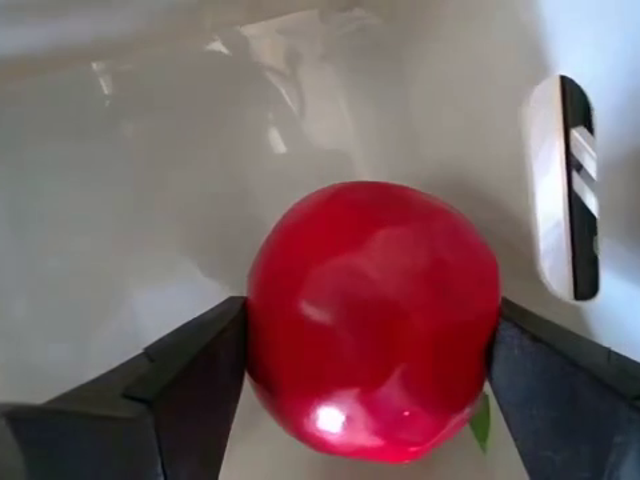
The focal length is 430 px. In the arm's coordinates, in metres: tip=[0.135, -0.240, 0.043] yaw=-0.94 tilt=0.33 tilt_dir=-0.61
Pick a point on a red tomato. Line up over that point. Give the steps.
Red tomato: at (374, 320)
Going straight down, the gripper lands at: (368, 318)
Offset right in the image ≈ -0.007 m
Offset up in the image ≈ 0.009 m
Image right, in the arm's axes = (cos(yaw), sin(yaw)) = (cos(-0.94), sin(-0.94)) = (0.590, -0.808)
Image up, in the arm's axes = (-sin(yaw), cos(yaw)) = (0.808, 0.590)
Move = offset right × image right + offset up × image up = -0.007 × (0.590, -0.808) + 0.009 × (0.808, 0.590) = (0.003, 0.011) m
Target = tip + move = (0.135, -0.240) + (0.003, 0.011) = (0.138, -0.229) m
Distance to move = √(0.003² + 0.011²) = 0.011 m
Lined up before the move (within 0.02 m)? 0.011 < 0.02, so yes
